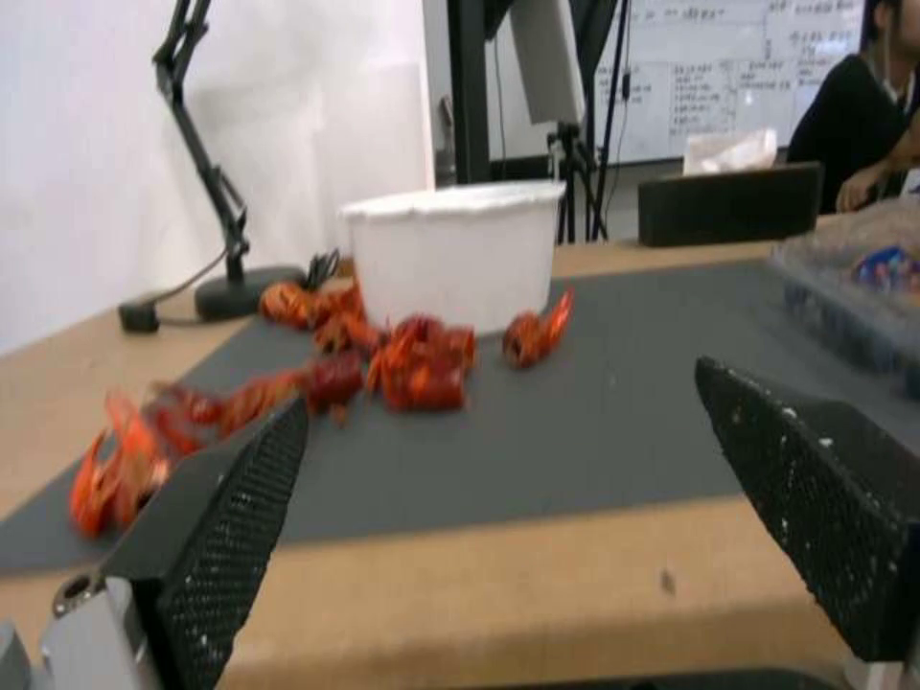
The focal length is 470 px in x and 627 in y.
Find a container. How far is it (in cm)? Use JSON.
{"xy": [461, 255], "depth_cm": 38.0}
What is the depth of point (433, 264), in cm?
38.4
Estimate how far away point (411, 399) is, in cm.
30.1
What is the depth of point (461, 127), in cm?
91.1
